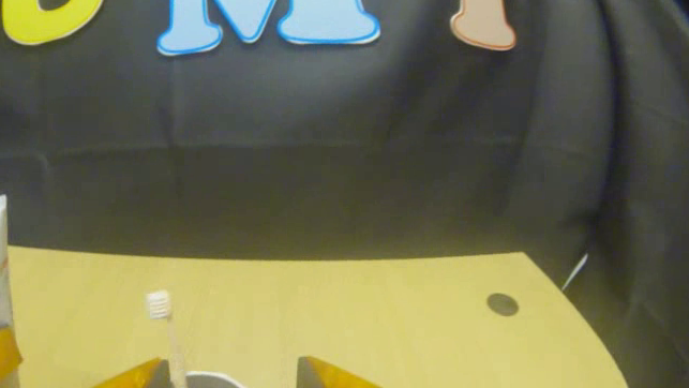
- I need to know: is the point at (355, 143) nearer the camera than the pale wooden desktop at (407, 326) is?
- no
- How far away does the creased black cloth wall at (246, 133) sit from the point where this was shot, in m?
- 0.526 m
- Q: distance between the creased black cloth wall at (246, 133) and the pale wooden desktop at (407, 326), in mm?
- 402 mm
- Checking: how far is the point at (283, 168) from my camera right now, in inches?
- 21.7 in
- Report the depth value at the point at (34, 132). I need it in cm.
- 45.4 cm
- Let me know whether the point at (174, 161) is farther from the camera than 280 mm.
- yes
